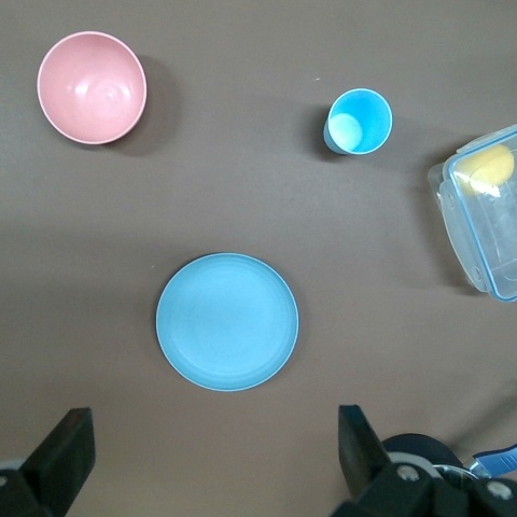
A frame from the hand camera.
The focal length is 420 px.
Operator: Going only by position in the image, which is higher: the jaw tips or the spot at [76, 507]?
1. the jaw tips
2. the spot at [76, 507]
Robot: 1. the jaw tips
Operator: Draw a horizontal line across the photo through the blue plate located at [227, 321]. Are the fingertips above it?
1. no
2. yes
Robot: 1. no
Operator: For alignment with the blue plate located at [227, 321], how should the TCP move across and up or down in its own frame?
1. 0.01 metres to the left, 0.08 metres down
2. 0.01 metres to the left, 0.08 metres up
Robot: 1. 0.01 metres to the left, 0.08 metres down
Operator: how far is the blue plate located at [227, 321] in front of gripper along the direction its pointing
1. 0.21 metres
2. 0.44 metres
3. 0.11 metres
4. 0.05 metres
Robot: 2. 0.44 metres
